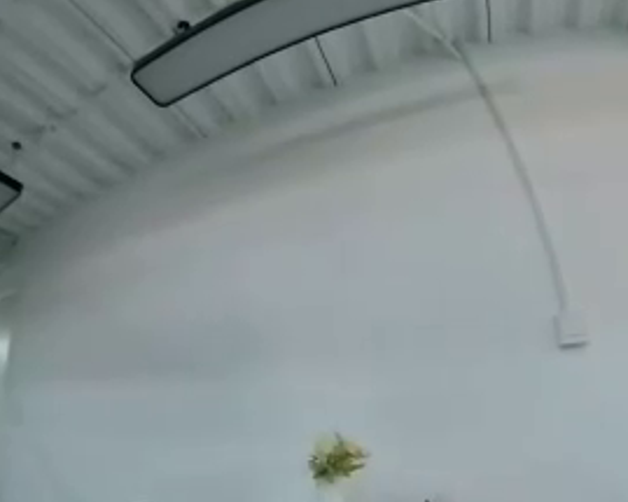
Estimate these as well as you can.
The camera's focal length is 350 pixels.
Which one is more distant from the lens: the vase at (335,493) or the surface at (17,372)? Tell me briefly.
the surface at (17,372)
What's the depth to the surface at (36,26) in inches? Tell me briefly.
The surface at (36,26) sits about 42.8 inches away.
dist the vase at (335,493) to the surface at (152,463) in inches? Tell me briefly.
About 32.3 inches.
